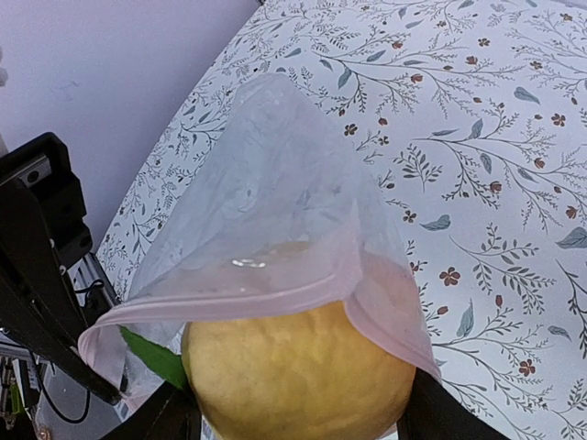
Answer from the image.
Is pixel <388, 122> or pixel <296, 318> the nearer one? Pixel <296, 318>
What's the camera depth reading for pixel <502, 194>? 0.239 m
More than 0.88 m between the camera and pixel <93, 154>? (Y/N) N
How distant is pixel <501, 415> from pixel <388, 122>? 0.309 m
Pixel <501, 415> vs pixel <112, 225>: is the first one farther from the camera? (Y/N) N
Check whether the distance from the camera to pixel <365, 302> is below 0.1 m. (Y/N) Y
How far is it from pixel <112, 225> over to pixel <296, 318>? 0.605 m
